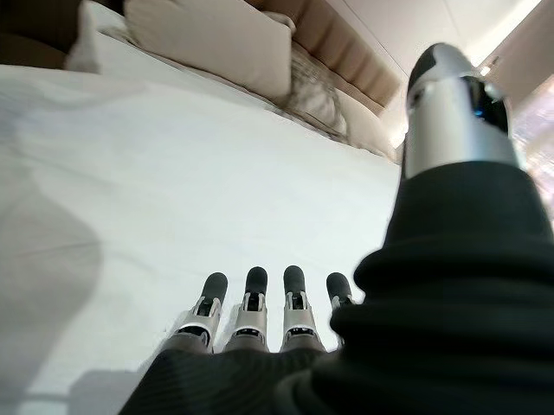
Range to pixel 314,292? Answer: 269mm
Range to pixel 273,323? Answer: 225mm
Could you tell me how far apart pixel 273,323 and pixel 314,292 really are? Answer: 62mm
